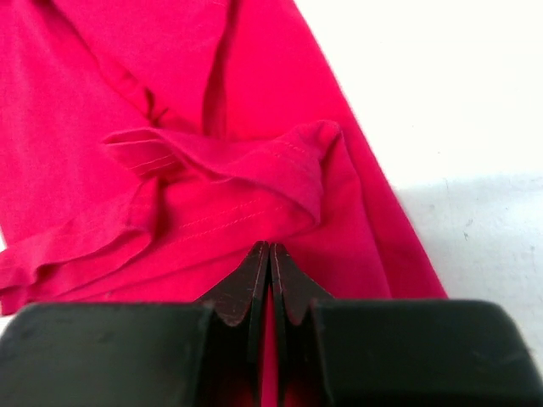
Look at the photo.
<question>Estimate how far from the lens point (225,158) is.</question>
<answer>Approx. 14.4cm.</answer>
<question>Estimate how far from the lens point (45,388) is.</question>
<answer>Approx. 2.9cm.</answer>
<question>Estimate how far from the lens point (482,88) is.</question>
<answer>Approx. 14.4cm.</answer>
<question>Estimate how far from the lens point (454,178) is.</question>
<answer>Approx. 14.6cm.</answer>
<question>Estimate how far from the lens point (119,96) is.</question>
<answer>Approx. 18.2cm.</answer>
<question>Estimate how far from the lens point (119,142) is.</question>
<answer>Approx. 15.5cm.</answer>
